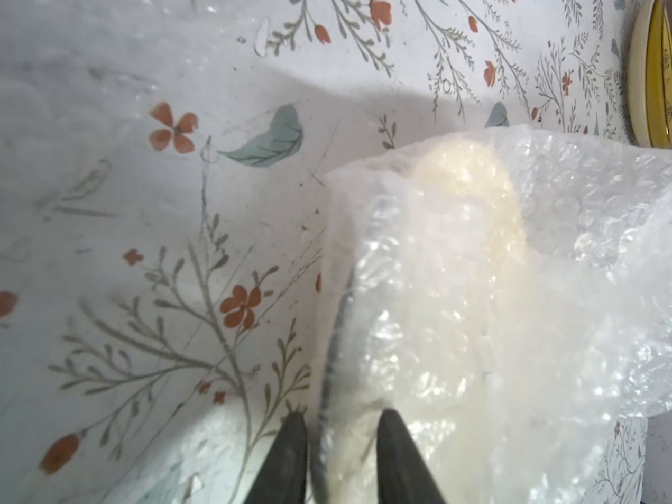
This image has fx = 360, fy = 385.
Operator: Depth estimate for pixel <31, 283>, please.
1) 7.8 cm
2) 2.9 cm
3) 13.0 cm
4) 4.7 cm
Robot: 1
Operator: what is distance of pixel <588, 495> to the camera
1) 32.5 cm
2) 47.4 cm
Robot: 1
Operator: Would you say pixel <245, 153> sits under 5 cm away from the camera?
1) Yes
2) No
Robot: 2
